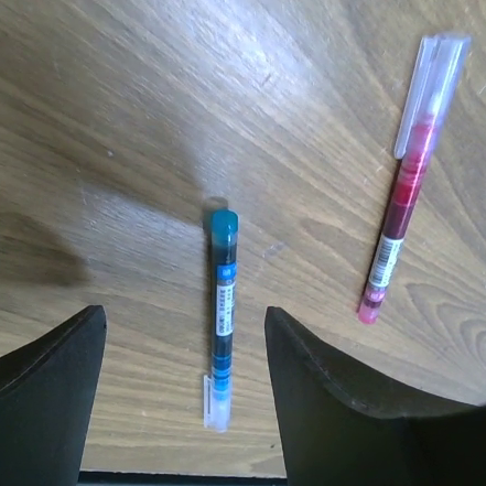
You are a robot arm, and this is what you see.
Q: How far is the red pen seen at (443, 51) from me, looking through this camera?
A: 5.7 inches
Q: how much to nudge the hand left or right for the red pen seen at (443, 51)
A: 3.5 inches to the right
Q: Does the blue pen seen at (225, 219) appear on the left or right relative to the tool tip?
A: right
